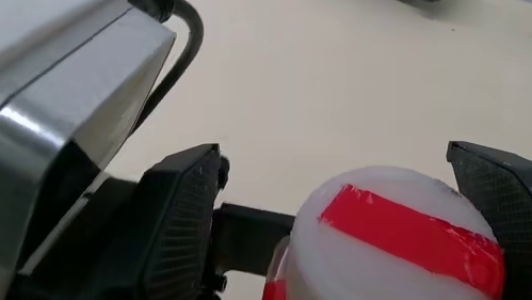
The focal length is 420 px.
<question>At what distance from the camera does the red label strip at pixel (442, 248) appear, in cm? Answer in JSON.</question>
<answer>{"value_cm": 6.8}</answer>
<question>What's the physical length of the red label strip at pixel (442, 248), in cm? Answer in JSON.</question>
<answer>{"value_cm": 3.0}</answer>
